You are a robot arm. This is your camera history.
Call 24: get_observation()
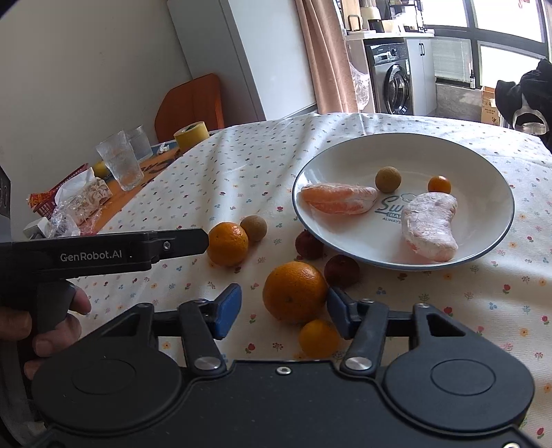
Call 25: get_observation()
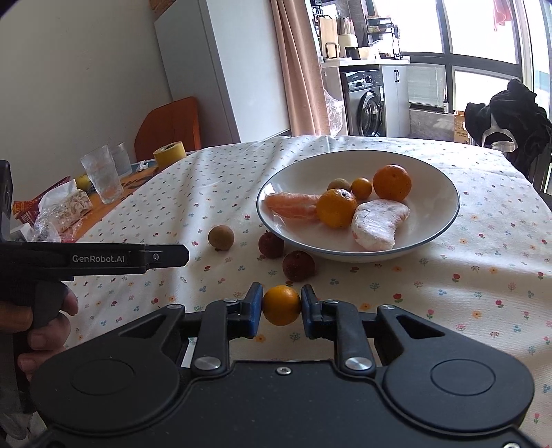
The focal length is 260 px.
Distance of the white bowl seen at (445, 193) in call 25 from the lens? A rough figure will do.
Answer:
22 centimeters.
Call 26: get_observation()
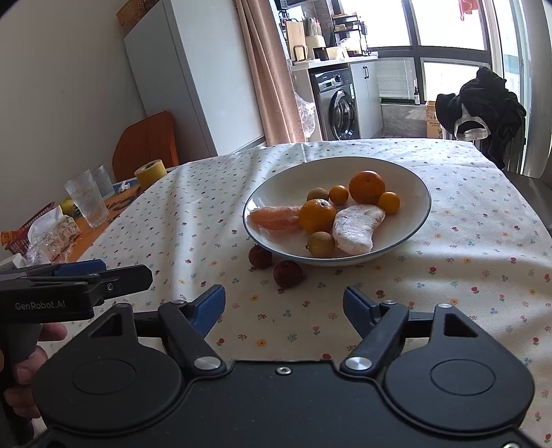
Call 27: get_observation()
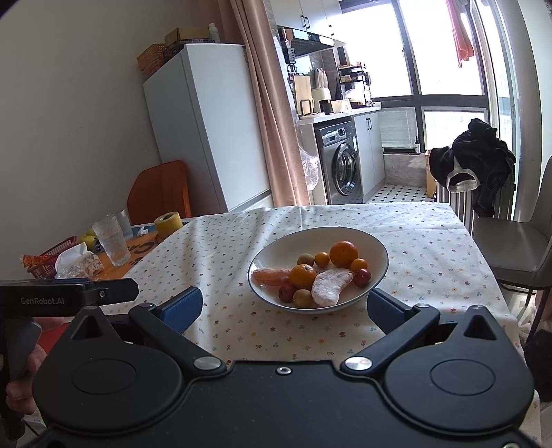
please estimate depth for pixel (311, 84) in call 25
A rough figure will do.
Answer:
I'd estimate 116 centimeters.
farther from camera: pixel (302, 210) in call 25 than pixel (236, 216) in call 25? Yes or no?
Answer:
No
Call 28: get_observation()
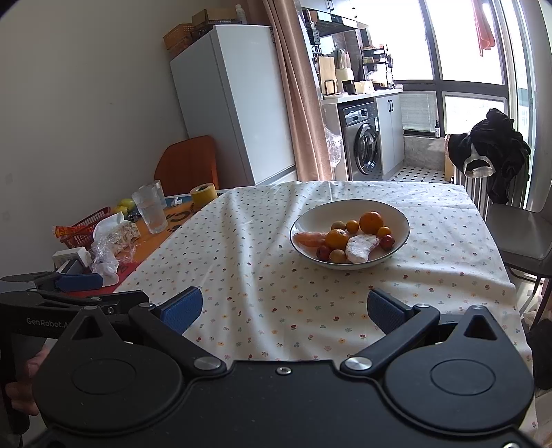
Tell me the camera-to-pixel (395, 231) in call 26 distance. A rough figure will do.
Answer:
Maybe 24 centimeters.
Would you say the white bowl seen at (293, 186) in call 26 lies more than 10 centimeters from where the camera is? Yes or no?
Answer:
Yes
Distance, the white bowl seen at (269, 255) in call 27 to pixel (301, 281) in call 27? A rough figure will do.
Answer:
9 centimeters
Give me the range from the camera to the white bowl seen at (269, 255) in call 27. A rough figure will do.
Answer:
42 centimeters from the camera.
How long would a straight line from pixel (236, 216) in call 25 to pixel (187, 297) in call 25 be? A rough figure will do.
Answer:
13 centimeters
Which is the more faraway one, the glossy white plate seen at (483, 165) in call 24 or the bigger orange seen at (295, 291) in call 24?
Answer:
The glossy white plate sits farther back.
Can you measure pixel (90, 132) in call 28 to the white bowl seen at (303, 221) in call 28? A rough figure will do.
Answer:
They're about 131 centimeters apart.
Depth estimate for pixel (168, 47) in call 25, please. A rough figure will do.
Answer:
That's 100 centimeters.
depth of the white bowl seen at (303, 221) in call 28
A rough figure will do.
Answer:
48 centimeters.
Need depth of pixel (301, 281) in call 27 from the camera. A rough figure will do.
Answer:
About 34 centimeters.
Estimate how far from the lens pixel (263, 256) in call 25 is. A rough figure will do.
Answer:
Somewhere near 24 centimeters.
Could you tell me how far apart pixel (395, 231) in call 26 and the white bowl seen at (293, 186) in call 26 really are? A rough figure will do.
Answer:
I get 15 centimeters.
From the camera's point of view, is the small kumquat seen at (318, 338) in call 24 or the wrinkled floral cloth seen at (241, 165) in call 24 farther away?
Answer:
It would be the wrinkled floral cloth.
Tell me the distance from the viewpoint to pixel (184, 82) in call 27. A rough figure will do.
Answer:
I'd estimate 100 centimeters.
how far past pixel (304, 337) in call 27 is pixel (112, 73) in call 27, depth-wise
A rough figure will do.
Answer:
Estimated 76 centimeters.
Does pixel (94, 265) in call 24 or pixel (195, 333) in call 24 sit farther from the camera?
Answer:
Pixel (94, 265) in call 24 is further.
